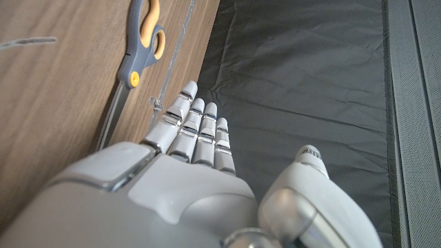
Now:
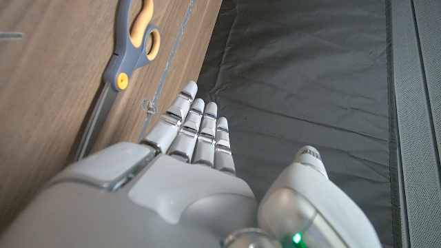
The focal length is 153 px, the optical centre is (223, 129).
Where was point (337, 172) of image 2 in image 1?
[337, 164]
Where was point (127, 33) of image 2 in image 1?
[137, 34]
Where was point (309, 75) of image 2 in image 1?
[308, 70]
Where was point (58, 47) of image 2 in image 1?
[82, 49]
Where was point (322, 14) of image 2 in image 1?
[319, 9]
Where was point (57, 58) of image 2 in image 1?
[81, 59]
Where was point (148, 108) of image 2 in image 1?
[155, 105]
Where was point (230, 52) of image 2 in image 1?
[229, 49]
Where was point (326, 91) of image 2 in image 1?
[325, 85]
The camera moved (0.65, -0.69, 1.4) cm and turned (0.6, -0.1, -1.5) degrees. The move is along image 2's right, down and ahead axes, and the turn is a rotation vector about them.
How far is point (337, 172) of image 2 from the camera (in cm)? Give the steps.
Match in image 1: (337, 164)
Lens distortion: small
Corrected for the turn = (337, 164) rotated by (-0.6, 0.1, 1.5) degrees = (337, 169)
Shift in y = 169 - 172 = -3 px, too small to triangulate
Estimated depth ≈ 56.7 cm
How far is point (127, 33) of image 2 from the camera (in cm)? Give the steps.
Match in image 1: (137, 34)
Lens distortion: small, but non-square pixels can throw off triangulation
Estimated depth ≈ 15.6 cm
